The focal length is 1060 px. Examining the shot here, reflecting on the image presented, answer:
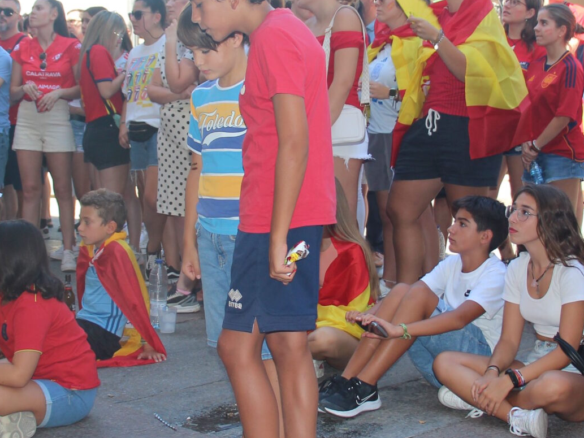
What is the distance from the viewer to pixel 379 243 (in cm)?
801

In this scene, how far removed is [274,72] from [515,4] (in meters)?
4.30

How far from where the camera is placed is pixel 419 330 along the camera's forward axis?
4635mm

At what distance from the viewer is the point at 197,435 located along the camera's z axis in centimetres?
434

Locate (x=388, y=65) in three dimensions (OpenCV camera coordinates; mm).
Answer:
(616, -982, 6832)

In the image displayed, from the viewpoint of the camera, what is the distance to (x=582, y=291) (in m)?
4.33

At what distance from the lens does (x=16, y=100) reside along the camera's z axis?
840 centimetres

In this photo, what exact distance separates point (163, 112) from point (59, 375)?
2.67 metres

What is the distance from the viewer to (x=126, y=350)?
5.69m

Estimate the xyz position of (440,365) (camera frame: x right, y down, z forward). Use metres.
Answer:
(0.64, 0.63, 4.56)

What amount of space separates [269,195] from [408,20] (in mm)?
2579

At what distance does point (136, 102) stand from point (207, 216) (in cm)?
376

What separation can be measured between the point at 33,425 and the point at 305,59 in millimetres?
2078

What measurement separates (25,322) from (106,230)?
4.38 ft

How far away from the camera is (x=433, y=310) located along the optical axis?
15.9 ft

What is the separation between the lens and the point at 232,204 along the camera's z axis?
372 centimetres

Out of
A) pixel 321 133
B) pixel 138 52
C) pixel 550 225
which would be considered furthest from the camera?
pixel 138 52

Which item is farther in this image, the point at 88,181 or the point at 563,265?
the point at 88,181

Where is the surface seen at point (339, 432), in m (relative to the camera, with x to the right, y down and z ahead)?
(0.20, 0.88, 4.38)

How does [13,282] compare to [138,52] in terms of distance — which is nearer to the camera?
[13,282]

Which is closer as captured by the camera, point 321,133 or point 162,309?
point 321,133

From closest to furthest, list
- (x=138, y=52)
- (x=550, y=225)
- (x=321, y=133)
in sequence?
(x=321, y=133) < (x=550, y=225) < (x=138, y=52)

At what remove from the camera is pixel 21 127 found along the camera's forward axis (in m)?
8.28
